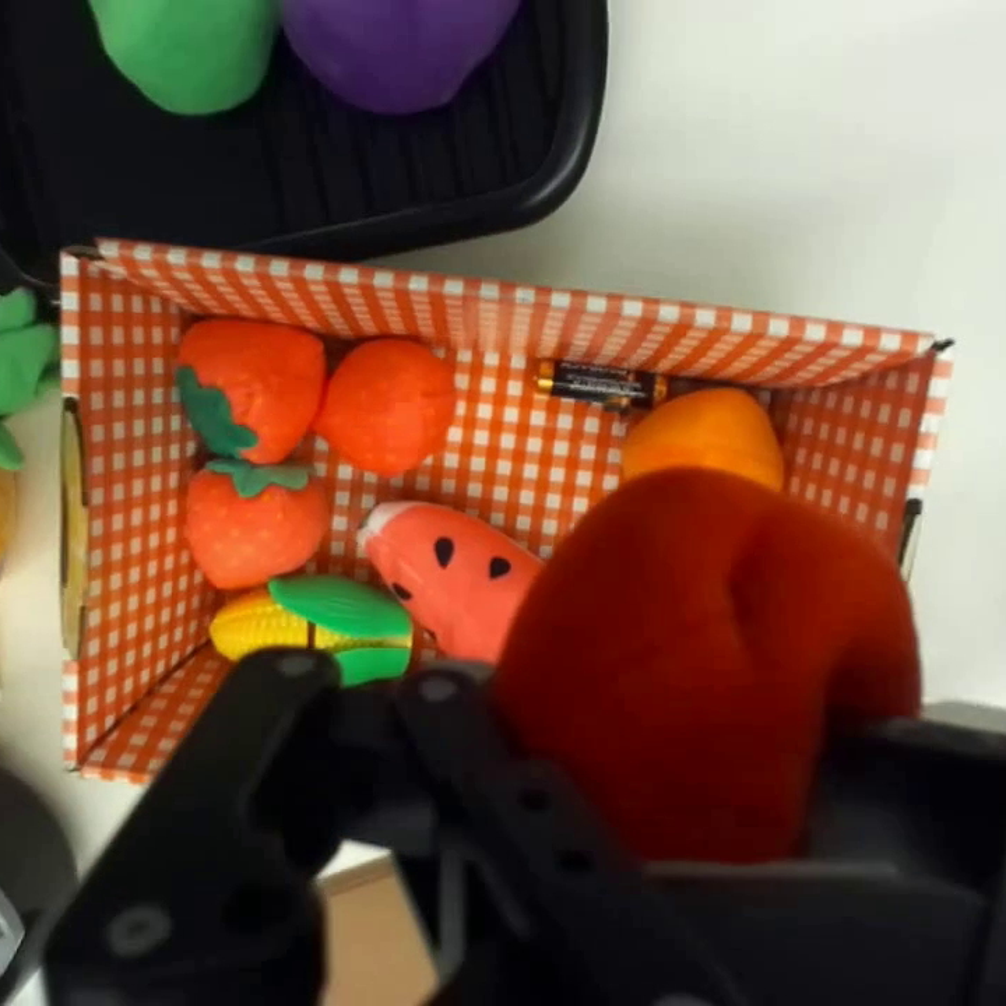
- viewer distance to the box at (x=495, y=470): 39.7 centimeters.
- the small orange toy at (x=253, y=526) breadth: 5.1 centimeters.
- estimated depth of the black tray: 39.9 centimeters.
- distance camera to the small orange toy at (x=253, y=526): 37.0 centimeters.
